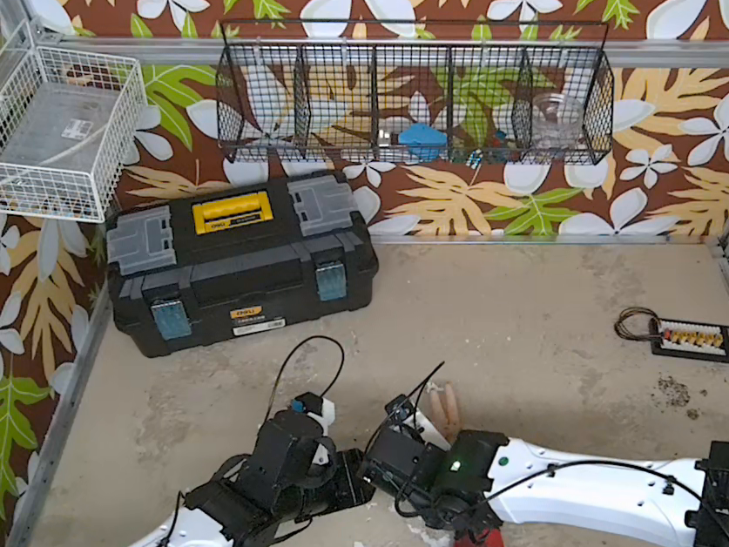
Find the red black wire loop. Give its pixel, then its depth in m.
(654, 333), 1.083 m
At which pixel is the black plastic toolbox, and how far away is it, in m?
(240, 261), 0.970 m
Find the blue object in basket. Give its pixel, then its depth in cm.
(426, 144), 95.4 cm
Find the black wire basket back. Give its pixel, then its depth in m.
(351, 89), 1.003 m
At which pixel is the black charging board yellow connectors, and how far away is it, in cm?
(679, 338), 106.5 cm
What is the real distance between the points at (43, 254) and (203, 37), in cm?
42.0
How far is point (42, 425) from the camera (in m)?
1.016
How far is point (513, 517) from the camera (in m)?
0.576
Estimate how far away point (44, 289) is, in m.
1.003
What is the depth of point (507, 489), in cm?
54.0
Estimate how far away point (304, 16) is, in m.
0.921
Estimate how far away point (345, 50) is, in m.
0.933
